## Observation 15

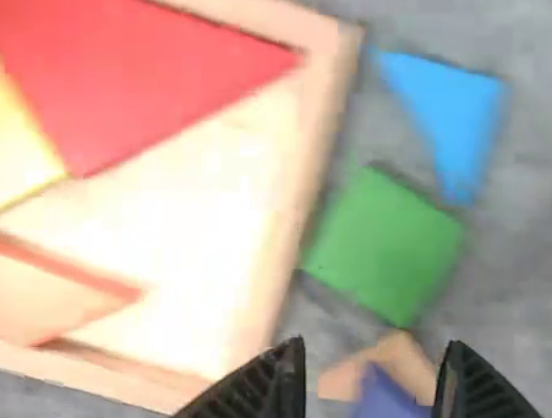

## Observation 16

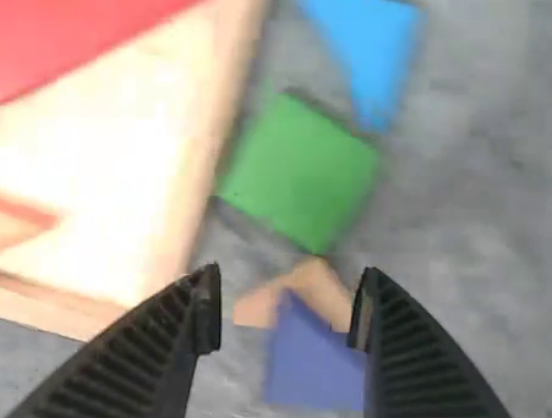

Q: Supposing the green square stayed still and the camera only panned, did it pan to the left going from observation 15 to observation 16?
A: No.
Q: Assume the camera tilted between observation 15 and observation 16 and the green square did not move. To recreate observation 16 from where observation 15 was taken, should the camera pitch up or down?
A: Down.
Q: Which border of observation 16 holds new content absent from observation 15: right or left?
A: Right.
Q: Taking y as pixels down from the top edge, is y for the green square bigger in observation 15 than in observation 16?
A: Yes.
